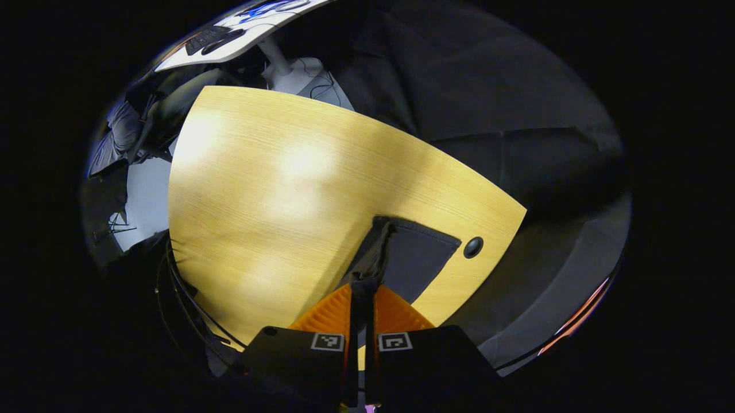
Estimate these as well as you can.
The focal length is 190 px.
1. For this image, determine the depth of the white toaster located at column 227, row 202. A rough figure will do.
no white toaster in view
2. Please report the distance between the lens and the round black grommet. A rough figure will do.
~33 cm
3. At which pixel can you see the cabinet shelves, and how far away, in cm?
not in frame
